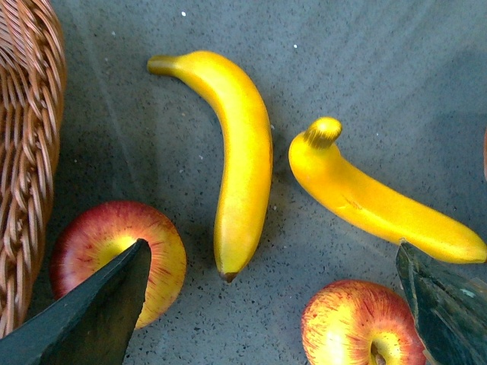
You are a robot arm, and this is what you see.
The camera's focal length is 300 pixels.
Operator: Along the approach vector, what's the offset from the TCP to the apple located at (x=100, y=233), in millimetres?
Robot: 48 millimetres.
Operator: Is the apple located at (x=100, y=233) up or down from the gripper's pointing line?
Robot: Down.
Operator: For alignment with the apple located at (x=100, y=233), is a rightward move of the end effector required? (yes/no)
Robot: No.
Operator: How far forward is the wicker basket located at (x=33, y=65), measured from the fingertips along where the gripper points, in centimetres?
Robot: 10.2 centimetres.
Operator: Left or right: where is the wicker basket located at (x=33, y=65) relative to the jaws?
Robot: Left.
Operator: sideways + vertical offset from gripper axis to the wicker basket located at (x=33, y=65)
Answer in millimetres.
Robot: Left: 126 millimetres and up: 44 millimetres.
